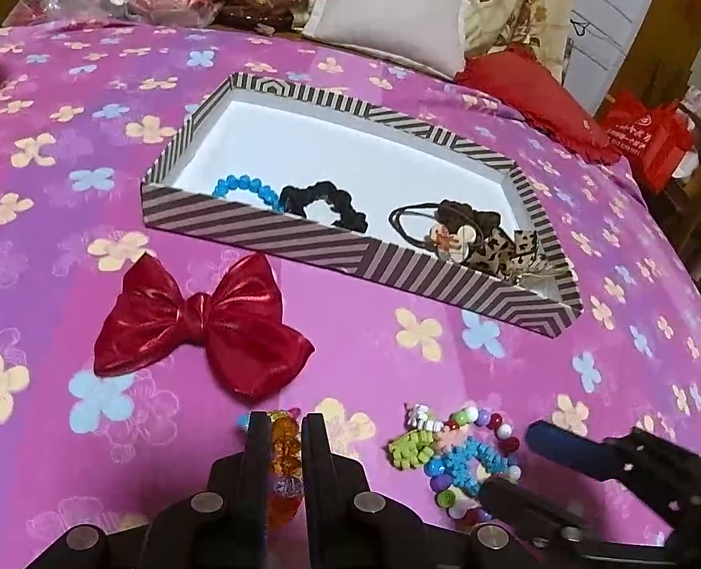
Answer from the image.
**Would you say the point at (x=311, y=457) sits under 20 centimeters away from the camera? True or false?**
True

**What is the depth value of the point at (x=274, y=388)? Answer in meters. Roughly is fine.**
0.18 meters

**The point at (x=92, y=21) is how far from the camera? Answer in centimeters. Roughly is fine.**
52 centimeters

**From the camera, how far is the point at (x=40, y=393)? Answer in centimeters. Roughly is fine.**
15 centimeters

